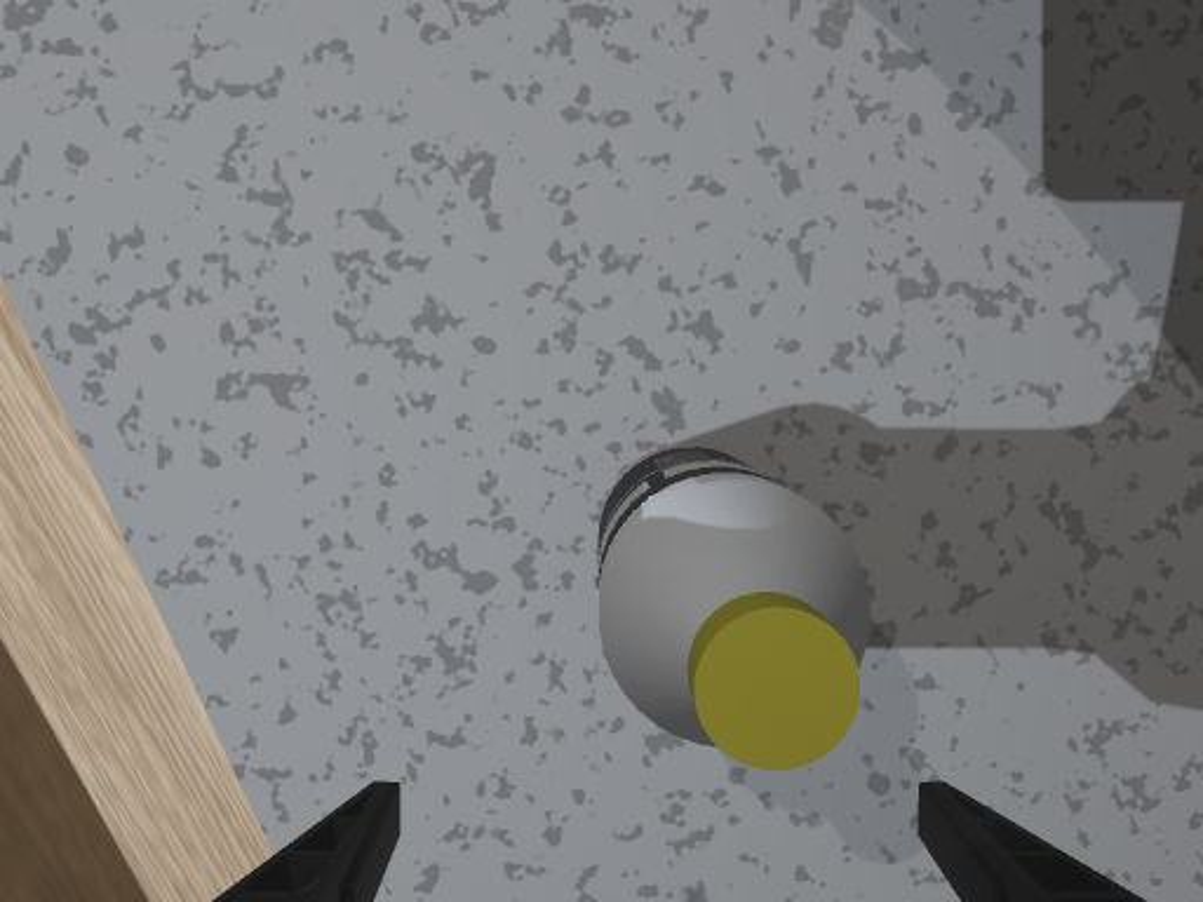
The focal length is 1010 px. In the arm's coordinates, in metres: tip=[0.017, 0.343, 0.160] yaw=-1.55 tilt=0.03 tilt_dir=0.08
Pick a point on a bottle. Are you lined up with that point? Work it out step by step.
Bottle: at (753, 644)
Where the gripper would land: (641, 679)
Gap right in the picture ≈ 0.017 m
Gap up in the picture ≈ 0.020 m
Picture right, in the arm's axes = (cos(yaw), sin(yaw)) = (cos(-1.55), sin(-1.55)) = (0.021, -1.000)
Picture up, in the arm's axes = (-sin(yaw), cos(yaw)) = (1.000, 0.021)
Move = gap right × picture right + gap up × picture up = 0.017 × (0.021, -1.000) + 0.020 × (1.000, 0.021) = (0.020, -0.017) m
Target = tip + move = (0.017, 0.343) + (0.020, -0.017) = (0.037, 0.326) m
Distance to move = √(0.020² + (-0.017)²) = 0.026 m
Lined up (within 0.02 m)? 0.026 ≥ 0.02, so no
